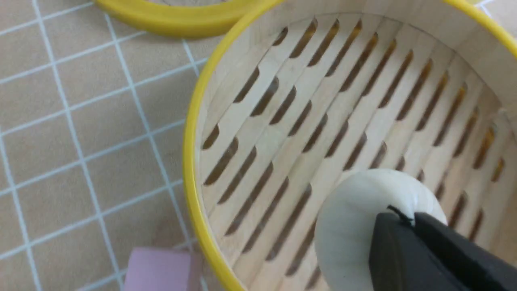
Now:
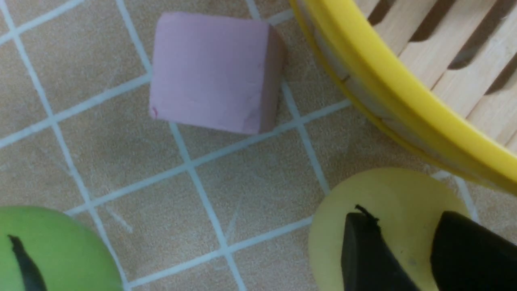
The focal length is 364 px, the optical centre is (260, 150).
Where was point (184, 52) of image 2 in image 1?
[144, 271]
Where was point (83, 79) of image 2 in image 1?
[71, 277]
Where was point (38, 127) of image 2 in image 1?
out of view
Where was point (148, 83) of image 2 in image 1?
[115, 279]
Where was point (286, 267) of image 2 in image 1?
out of view
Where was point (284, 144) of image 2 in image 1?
out of view
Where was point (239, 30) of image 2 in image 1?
[176, 258]
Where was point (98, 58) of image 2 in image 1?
[83, 263]
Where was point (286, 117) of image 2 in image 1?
out of view
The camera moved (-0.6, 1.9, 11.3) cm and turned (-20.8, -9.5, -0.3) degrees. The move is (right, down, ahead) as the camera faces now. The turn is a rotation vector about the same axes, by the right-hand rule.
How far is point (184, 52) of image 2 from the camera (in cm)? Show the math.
Same point in image 1: (144, 271)
Lens distortion: small
Without the rotation = (144, 271) rotated by (20.8, 9.5, 0.3) degrees = (212, 132)
Parallax in y = 132 - 52 = 80 px
Pixels from centre = 132 - 150 = -18 px
Depth = (focal length × move down - pixels from centre × move ahead) / parallax = (364 × 1.9 - (-18) × 11.3) / 80 = (691.6 - (-203.4)) / 80 = 895 / 80 = 11.2 cm
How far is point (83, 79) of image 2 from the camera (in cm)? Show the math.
Same point in image 1: (71, 277)
Lens distortion: small
Without the rotation = (71, 277) rotated by (20.8, 9.5, 0.3) degrees = (150, 136)
Parallax in x = 150 - 83 = 67 px
Pixels from centre = 150 - 260 = -110 px
Depth = (focal length × move right - pixels from centre × move ahead) / parallax = (364 × (-0.6) - (-110) × 11.3) / 67 = (-218.4 - (-1243)) / 67 = 1024.6 / 67 = 15.3 cm
